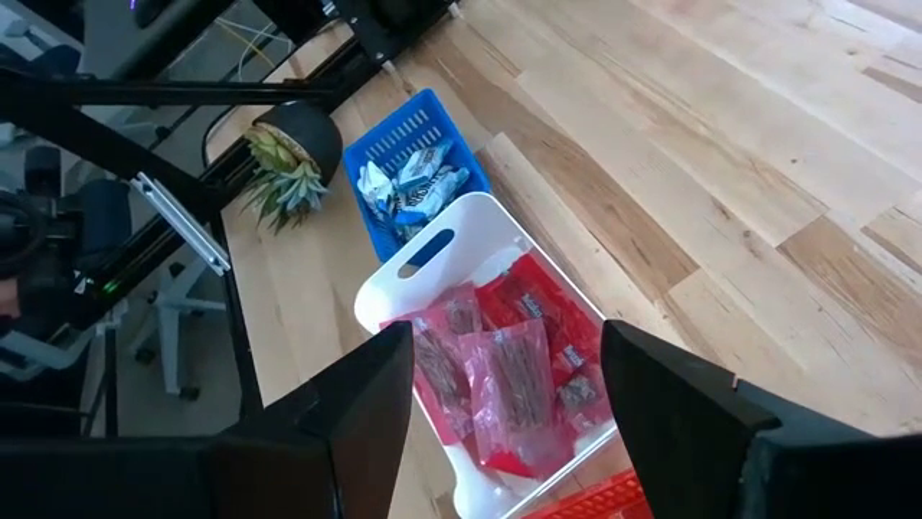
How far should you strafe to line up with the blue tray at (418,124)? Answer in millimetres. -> 64mm left
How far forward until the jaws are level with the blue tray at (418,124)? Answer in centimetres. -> 40.2cm
